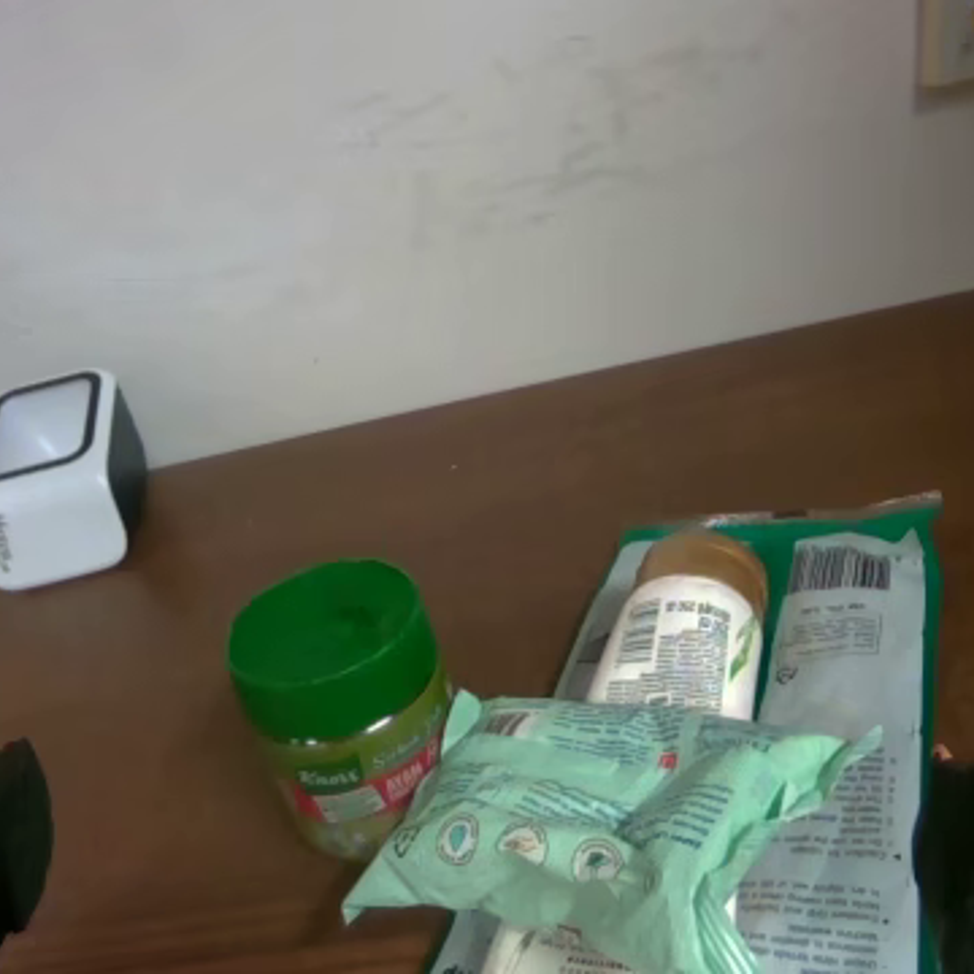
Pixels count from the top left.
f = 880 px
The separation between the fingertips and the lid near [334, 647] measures 17.9 centimeters.
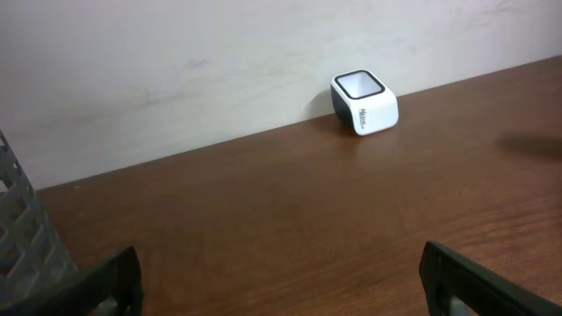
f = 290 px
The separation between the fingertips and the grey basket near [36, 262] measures 24.2 centimeters.
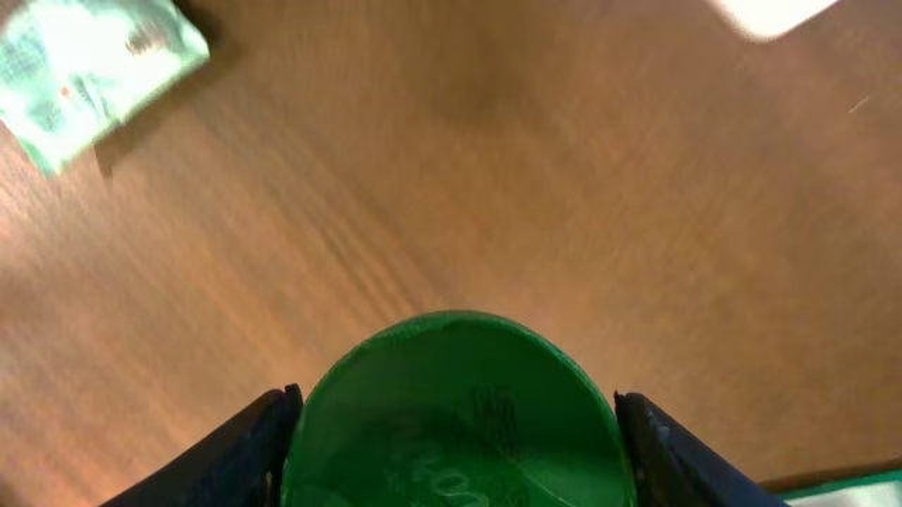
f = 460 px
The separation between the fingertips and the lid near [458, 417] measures 1.8 centimeters.
